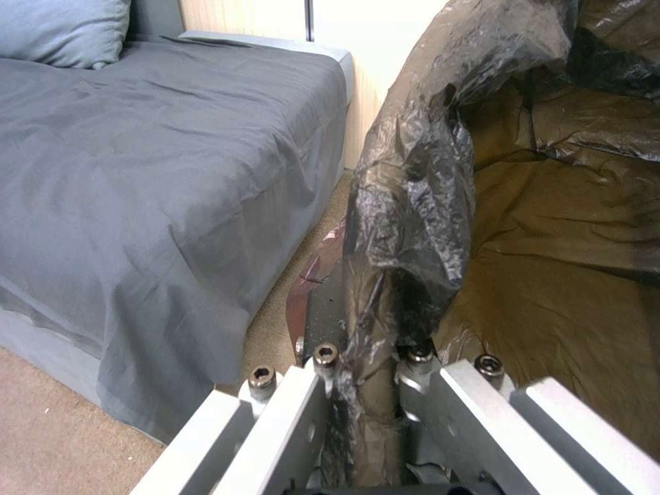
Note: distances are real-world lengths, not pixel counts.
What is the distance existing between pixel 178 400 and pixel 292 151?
34.9 centimetres

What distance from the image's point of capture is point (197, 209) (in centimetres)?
41.6

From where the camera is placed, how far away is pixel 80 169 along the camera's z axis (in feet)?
1.493

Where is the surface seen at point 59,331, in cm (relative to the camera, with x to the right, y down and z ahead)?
(-30.8, 6.7, 38.5)

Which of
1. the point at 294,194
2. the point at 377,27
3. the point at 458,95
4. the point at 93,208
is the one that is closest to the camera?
the point at 458,95

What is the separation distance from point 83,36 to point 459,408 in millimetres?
990

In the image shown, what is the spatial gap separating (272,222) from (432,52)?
468 mm

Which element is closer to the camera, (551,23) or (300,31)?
(551,23)

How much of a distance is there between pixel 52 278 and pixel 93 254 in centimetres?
4.8

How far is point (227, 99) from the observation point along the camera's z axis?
63.4 cm

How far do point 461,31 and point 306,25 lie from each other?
0.884 metres

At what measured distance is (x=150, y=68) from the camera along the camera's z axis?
0.754 m

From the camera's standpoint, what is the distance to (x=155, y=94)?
0.647 metres

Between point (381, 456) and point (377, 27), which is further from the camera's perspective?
point (377, 27)

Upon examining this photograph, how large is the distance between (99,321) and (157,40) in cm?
76.6

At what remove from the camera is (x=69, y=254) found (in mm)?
351

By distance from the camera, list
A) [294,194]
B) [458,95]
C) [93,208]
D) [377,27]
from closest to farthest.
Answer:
[458,95]
[93,208]
[294,194]
[377,27]

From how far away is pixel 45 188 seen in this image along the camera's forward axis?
0.426 m

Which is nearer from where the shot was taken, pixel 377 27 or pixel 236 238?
pixel 236 238

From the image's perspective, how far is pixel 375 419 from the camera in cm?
9.9

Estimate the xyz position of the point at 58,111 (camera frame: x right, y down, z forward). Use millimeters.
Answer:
(-474, -188, 587)

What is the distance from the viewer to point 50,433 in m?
0.515

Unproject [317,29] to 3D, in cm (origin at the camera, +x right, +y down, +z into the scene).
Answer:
(-2.7, -44.2, 88.6)
